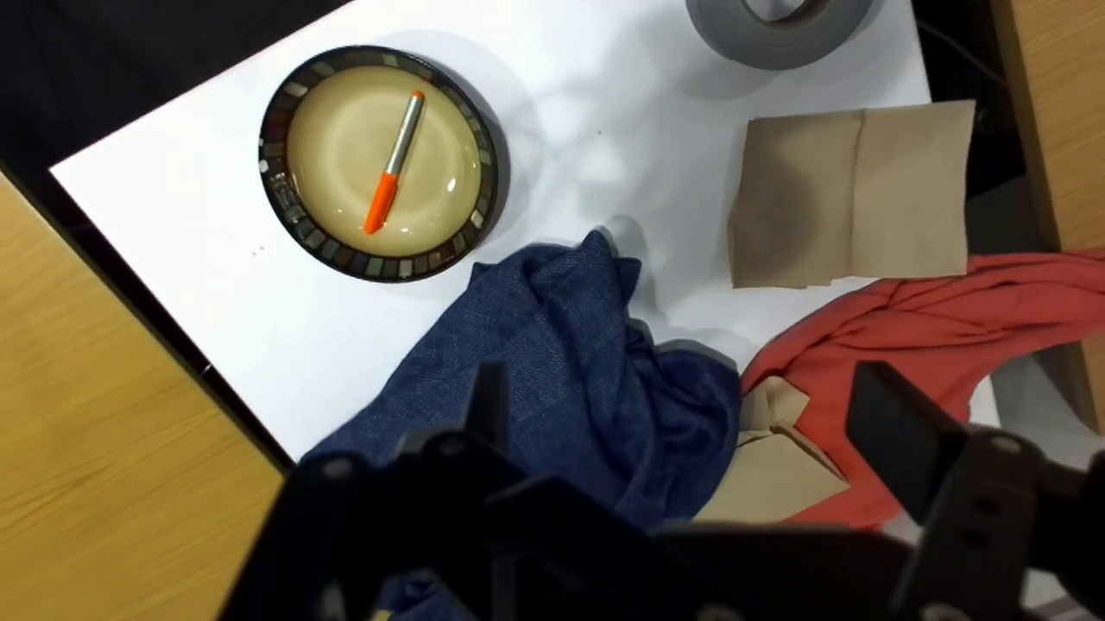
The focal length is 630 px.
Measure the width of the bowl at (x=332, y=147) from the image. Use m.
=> about 0.20 meters
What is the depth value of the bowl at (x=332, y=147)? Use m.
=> about 0.57 meters
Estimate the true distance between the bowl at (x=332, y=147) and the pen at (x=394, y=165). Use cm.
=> about 6 centimeters
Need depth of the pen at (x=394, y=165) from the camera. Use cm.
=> about 58 centimeters
